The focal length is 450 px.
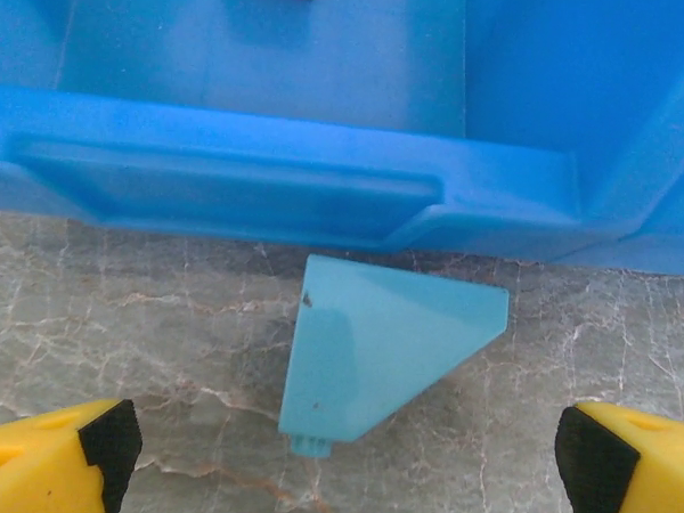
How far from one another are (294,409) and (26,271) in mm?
87

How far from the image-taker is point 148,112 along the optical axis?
3.07 inches

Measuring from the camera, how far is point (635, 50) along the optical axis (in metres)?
0.074

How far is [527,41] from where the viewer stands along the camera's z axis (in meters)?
0.108

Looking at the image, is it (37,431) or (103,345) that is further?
(103,345)

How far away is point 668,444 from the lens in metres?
0.071

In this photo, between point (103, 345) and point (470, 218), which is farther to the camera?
point (103, 345)

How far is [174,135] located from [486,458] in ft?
0.379

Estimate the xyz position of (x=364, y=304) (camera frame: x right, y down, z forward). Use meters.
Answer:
(0.005, 0.011, 0.099)

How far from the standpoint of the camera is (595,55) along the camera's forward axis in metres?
0.082

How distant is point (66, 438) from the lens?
0.235 ft

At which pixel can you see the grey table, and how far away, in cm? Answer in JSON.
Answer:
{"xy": [156, 326], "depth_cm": 12.3}

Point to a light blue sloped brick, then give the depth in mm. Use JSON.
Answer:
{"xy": [383, 352], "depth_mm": 97}

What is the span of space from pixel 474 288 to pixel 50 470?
86 millimetres

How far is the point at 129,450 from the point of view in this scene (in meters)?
0.090

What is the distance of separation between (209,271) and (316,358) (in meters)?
0.049

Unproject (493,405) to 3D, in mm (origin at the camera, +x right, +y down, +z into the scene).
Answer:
(44, 43, 129)

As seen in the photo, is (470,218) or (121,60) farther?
(121,60)

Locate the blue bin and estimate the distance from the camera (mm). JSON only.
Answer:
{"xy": [213, 177], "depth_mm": 81}

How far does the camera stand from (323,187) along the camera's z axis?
0.082 metres
